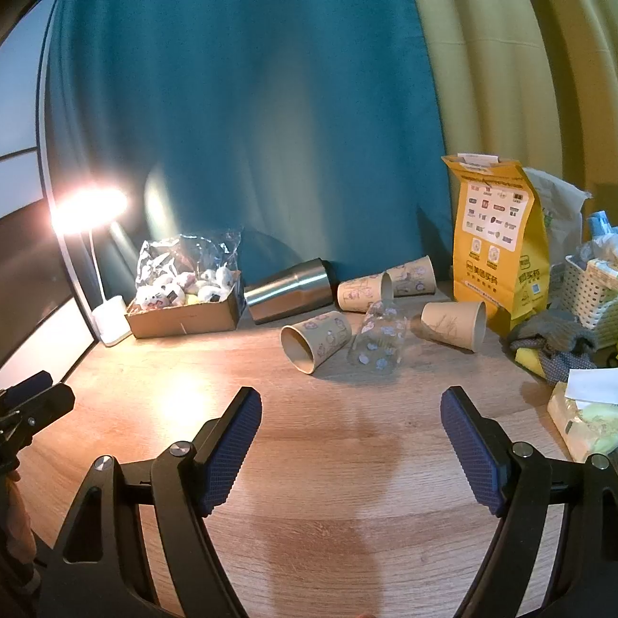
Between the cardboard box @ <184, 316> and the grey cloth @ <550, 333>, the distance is 0.585 meters.
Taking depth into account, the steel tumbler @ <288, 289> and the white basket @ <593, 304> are 0.481 meters apart.
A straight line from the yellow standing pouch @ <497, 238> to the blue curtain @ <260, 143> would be 0.423 meters long.
